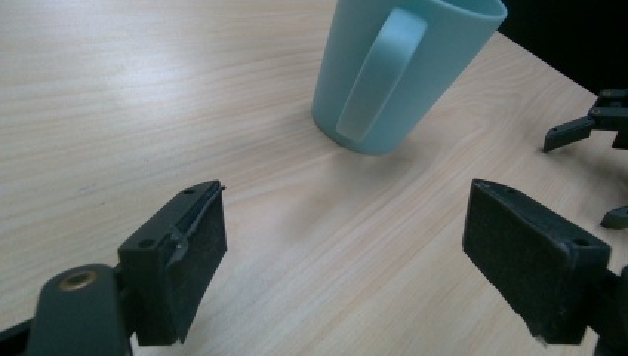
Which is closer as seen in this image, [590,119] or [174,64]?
[174,64]

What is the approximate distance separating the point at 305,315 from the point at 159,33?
0.714ft

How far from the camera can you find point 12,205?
0.13 meters

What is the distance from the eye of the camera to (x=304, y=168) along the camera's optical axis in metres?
0.19

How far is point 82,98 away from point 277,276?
0.465ft

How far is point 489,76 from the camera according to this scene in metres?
0.38

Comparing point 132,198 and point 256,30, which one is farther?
point 256,30

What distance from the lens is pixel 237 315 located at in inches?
5.06

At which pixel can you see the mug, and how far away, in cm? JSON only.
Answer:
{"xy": [403, 67], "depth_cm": 13.0}

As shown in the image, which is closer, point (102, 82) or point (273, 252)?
point (273, 252)

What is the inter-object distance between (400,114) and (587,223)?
0.615ft

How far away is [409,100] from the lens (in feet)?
0.58

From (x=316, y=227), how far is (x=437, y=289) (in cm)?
7.1

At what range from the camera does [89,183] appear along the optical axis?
0.468ft

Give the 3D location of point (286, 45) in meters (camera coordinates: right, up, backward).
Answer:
(-0.024, 0.115, -0.278)

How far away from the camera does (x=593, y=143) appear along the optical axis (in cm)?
35.2

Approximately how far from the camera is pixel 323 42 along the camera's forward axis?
0.994 ft

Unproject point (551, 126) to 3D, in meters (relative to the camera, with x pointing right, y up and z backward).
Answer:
(0.259, 0.056, -0.347)
